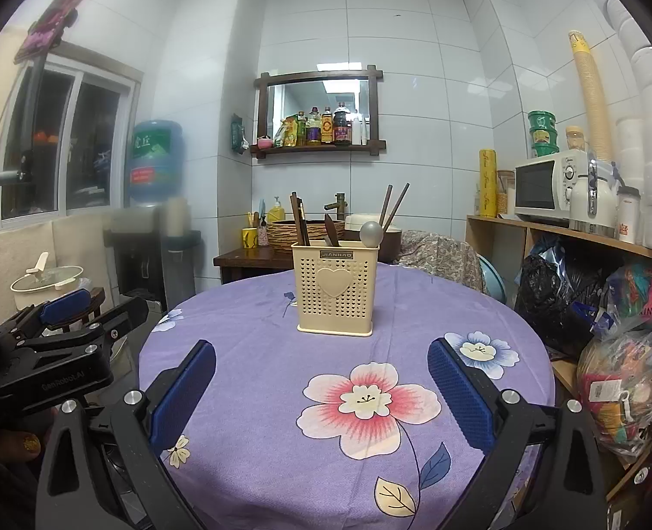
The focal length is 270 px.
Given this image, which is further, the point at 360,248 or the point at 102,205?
the point at 102,205

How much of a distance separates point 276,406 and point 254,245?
1.22 metres

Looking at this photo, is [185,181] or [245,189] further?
[245,189]

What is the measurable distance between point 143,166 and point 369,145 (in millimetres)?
1138

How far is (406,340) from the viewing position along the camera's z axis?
1.396ft

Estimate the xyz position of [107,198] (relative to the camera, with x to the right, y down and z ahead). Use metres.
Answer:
(-1.097, -0.336, 0.971)

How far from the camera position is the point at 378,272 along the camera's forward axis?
80.9 cm

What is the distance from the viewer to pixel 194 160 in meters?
1.12

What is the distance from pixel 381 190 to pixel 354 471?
1.41 m

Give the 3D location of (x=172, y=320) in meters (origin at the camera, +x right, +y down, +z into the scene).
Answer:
(-0.315, 0.114, 0.472)

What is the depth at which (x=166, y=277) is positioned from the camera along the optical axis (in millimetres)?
1015

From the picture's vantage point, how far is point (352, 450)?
209 mm

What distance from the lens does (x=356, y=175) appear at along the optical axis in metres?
1.43

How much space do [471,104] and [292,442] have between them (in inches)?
70.30

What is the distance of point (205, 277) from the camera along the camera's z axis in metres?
1.24

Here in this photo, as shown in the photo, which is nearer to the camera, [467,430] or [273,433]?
[467,430]

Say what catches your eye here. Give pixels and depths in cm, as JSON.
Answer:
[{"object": "brown wooden utensil", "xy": [330, 231], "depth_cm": 43.1}, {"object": "grey spoon", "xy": [371, 233], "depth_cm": 39.7}, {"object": "cream perforated utensil holder", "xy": [335, 287], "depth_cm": 43.1}]

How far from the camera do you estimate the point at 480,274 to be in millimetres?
995
